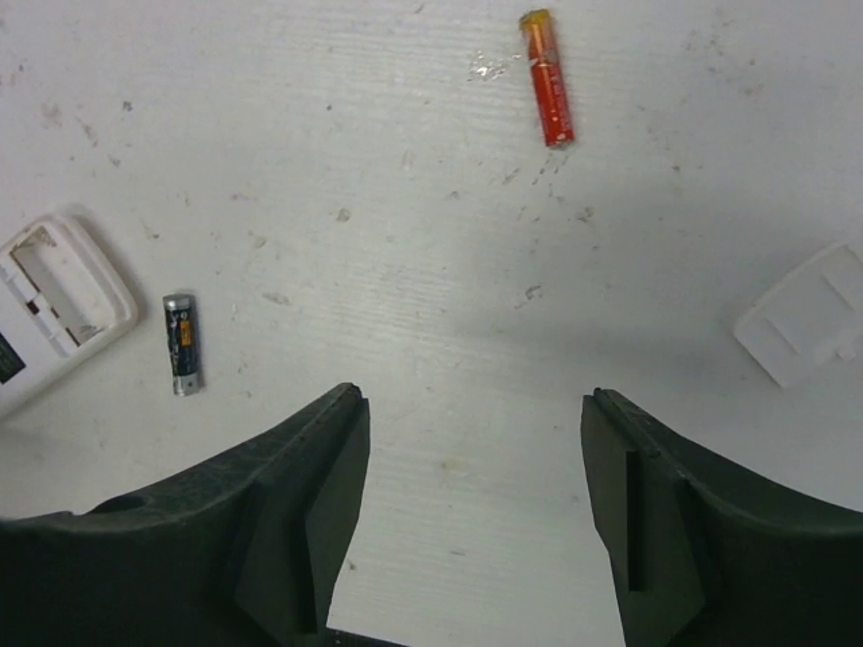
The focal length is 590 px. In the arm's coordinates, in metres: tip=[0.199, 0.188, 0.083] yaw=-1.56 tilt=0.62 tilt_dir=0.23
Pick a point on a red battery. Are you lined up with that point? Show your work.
Red battery: at (546, 37)
Where the gripper would land if lowered straight down: (507, 317)
Gap right in the image ≈ 0.012 m
Gap up in the image ≈ 0.097 m
Image right, in the arm's axes = (cos(yaw), sin(yaw)) = (cos(-1.56), sin(-1.56)) = (0.011, -1.000)
Image up, in the arm's axes = (-sin(yaw), cos(yaw)) = (1.000, 0.011)
Move = gap right * image right + gap up * image up = 0.012 * (0.011, -1.000) + 0.097 * (1.000, 0.011) = (0.097, -0.011) m
Target = tip + move = (0.199, 0.188) + (0.097, -0.011) = (0.296, 0.177) m
Distance to move = sqrt(0.097^2 + (-0.011)^2) = 0.098 m
Lined up (within 0.02 m)? 0.098 >= 0.02, so no
